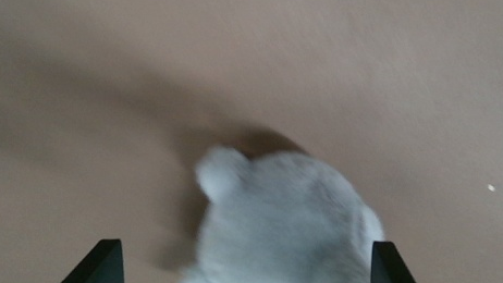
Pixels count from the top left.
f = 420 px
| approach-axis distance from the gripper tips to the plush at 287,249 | 28 mm |
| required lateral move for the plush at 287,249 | right |
